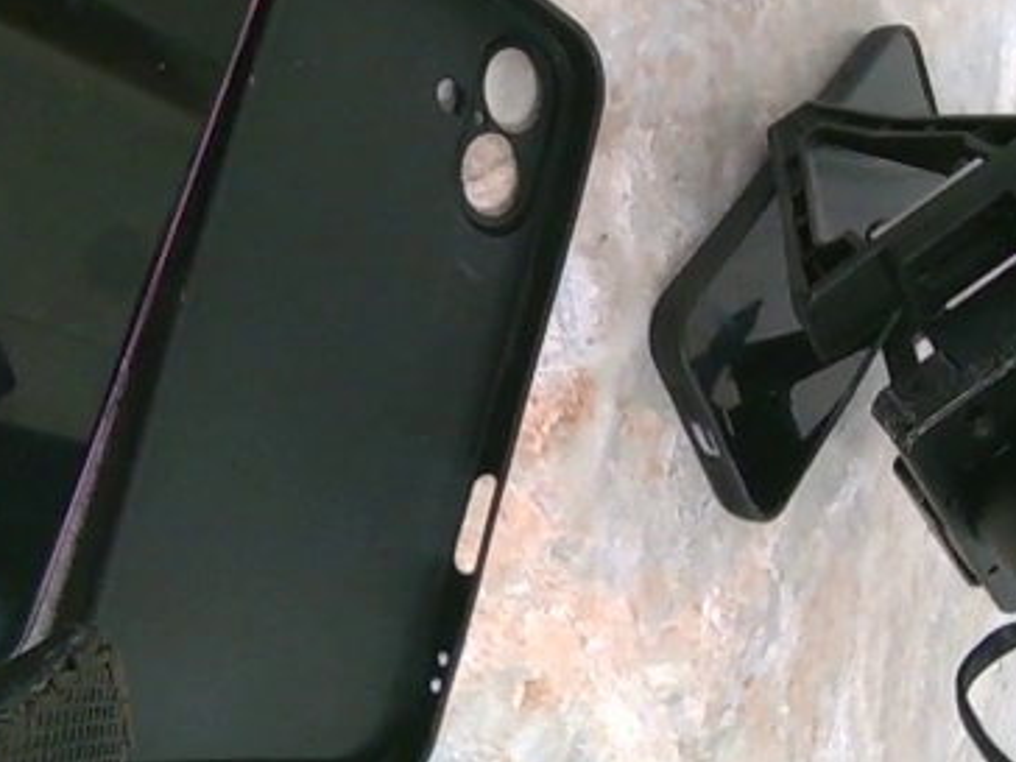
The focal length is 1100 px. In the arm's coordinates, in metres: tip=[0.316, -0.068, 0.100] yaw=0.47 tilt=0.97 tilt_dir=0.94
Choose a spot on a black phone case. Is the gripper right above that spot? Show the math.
Black phone case: pixel (330, 364)
Where the gripper would land: (96, 515)
Error right in the image: about 0.042 m
Error up in the image: about 0.016 m
Image right, in the arm's axes = (cos(yaw), sin(yaw)) = (cos(0.47), sin(0.47)) = (0.892, 0.453)
Image up, in the arm's axes = (-sin(yaw), cos(yaw)) = (-0.453, 0.892)
Move = error right * image right + error up * image up = 0.042 * (0.892, 0.453) + 0.016 * (-0.453, 0.892) = (0.030, 0.033) m
New position = tip + move = (0.316, -0.068) + (0.030, 0.033) = (0.346, -0.035) m
Distance to move = sqrt(0.030^2 + 0.033^2) = 0.045 m
Lined up (within 0.02 m)? 0.045 >= 0.02, so no
